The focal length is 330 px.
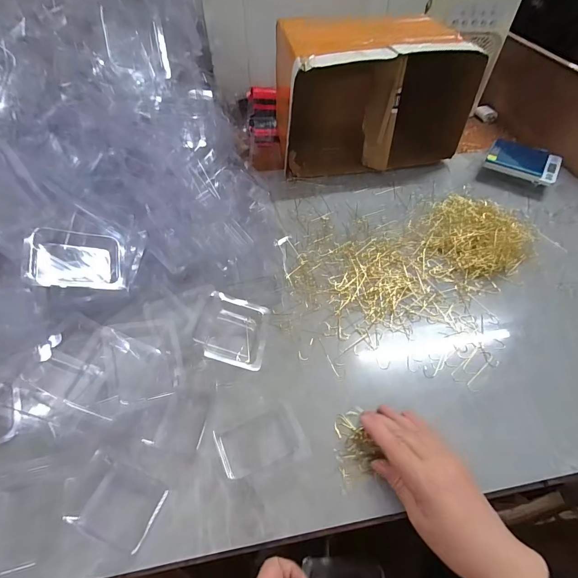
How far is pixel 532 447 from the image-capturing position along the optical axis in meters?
0.360

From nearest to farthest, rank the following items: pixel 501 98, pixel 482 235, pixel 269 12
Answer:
pixel 482 235
pixel 269 12
pixel 501 98

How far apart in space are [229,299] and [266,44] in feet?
2.267

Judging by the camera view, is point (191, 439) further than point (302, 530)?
Yes

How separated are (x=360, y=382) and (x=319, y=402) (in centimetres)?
5.5

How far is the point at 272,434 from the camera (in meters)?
0.357

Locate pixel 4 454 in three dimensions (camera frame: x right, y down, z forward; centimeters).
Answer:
(-28.6, 16.6, 33.5)

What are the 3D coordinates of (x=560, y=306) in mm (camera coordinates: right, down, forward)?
(397, 26, 484)

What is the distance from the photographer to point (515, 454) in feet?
1.155

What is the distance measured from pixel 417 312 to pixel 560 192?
46.4 cm

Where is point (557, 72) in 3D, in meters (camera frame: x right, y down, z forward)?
(0.588, -0.475, 0.728)

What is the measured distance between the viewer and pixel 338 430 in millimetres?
360

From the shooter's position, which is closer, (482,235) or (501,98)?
(482,235)

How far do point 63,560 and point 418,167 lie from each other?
811 millimetres

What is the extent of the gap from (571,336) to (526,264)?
0.126 m

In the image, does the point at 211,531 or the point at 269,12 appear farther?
the point at 269,12

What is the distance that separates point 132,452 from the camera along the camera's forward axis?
13.63 inches

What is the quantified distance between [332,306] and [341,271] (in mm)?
69

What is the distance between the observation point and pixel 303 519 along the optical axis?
30.6cm

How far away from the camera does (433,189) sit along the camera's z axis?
658 millimetres

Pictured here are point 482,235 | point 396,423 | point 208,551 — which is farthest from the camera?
point 482,235

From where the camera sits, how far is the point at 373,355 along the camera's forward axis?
417mm

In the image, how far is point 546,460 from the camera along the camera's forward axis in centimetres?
35.1
